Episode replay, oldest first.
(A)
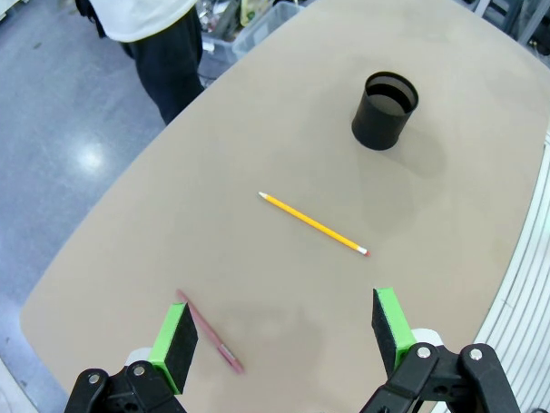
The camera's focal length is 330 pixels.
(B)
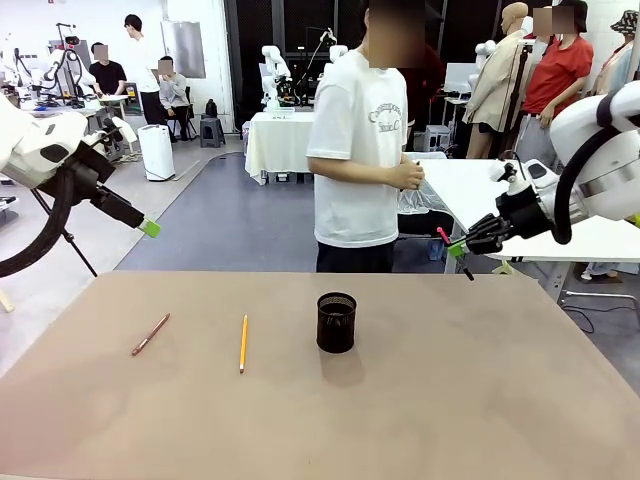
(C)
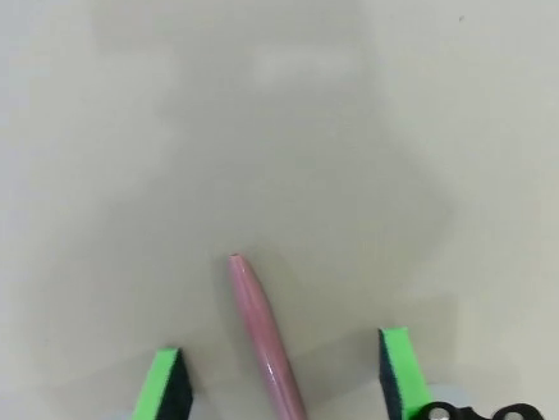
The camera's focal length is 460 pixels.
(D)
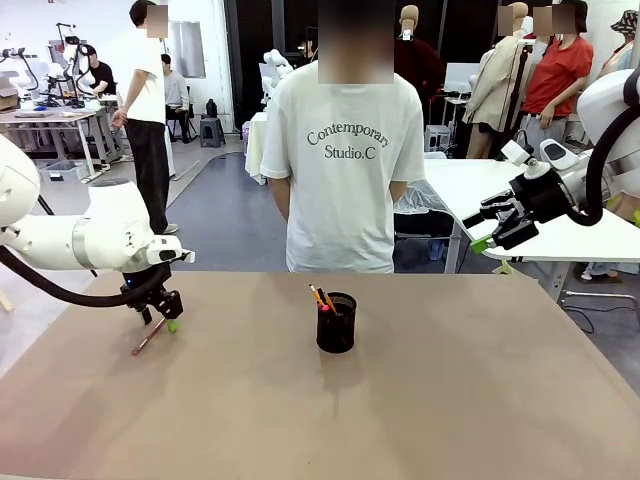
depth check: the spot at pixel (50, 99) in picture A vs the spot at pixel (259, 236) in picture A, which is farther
the spot at pixel (50, 99) in picture A
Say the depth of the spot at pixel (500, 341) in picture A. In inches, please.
approximately 20.3 inches
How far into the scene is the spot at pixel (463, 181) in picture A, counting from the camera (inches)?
approximately 19.6 inches
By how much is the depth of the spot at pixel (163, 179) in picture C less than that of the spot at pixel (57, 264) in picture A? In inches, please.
12.7 inches
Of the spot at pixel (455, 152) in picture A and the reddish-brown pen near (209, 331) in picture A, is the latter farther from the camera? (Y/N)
N
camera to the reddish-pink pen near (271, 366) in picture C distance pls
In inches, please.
approximately 6.0 inches
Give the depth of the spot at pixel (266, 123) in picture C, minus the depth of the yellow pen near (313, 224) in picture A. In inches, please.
-13.3 inches
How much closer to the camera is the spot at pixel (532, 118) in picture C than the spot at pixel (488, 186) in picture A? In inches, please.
14.1 inches
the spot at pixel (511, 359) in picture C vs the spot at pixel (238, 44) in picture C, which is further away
the spot at pixel (511, 359) in picture C
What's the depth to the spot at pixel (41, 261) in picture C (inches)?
approximately 5.7 inches
